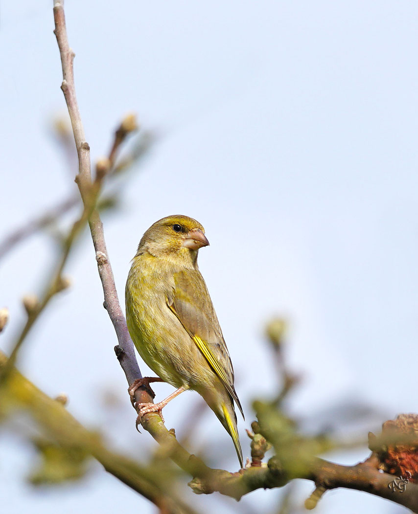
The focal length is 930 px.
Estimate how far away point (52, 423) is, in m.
0.236
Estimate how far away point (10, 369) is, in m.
0.240
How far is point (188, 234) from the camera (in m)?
0.547
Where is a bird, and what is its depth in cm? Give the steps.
Location: (180, 321)
Edges: (153, 224), (240, 465)
Span in the image = sqrt((240 - 153)^2 + (465 - 224)^2) = 256 px
True span ≈ 13.8 cm
Depth = focal length * true span / span in the image = 930 * 13.8 / 256 = 50.1 cm
